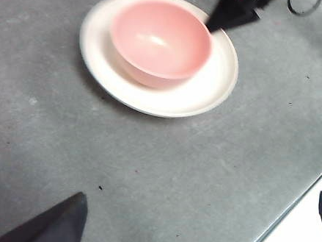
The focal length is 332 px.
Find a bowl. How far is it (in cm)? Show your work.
Location: (160, 42)
Edge pixels: (124, 7), (192, 75)
Apparent span = √((192 - 124)² + (75 - 7)²) = 96 px
Actual span ≈ 12.7 cm
Depth = focal length × actual span / apparent span = 332 × 12.7 / 96 = 43.9 cm
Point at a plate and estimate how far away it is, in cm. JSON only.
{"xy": [185, 94], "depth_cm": 46.0}
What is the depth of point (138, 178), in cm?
38.5
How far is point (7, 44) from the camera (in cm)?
43.2
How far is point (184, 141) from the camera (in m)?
0.431
